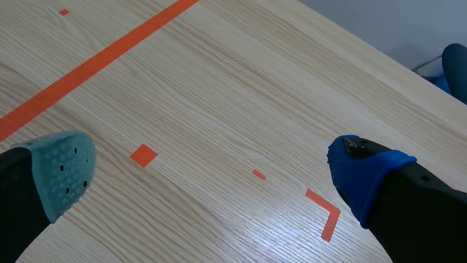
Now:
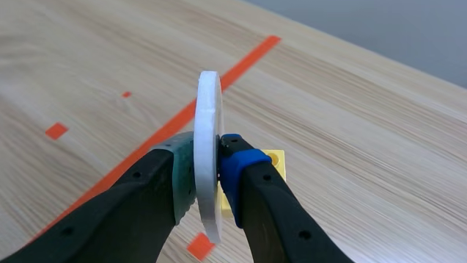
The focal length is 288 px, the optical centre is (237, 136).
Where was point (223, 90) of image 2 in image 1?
[167, 21]
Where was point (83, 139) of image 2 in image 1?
[16, 51]
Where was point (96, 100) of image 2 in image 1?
[28, 13]
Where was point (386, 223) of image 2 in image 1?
[300, 144]
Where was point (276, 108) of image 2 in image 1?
[216, 44]
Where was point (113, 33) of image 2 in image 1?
out of view
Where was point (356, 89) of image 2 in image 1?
[289, 36]
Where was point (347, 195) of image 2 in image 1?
[272, 122]
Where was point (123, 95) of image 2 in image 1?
[60, 13]
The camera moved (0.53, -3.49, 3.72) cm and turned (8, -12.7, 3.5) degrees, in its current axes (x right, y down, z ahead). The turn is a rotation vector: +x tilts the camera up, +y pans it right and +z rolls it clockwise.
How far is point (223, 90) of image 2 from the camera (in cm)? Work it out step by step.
In image 1: (167, 21)
Lens distortion: small
Without the rotation = (167, 21) rotated by (-8, 12.7, -3.5) degrees = (229, 70)
Disparity in y = 70 - 90 = -20 px
Pixels from centre = 70 - 136 = -66 px
Depth = (focal length · move down - pixels from centre · move ahead) / disparity = (288 · (-3.49) - (-66) · 3.72) / (-20) = (-1005.12 - (-245.52)) / (-20) = -759.6 / (-20) = 38.0 cm
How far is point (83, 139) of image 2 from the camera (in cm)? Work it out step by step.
In image 1: (16, 51)
Lens distortion: too large to triangulate
Depth by eye ≈ 31.9 cm
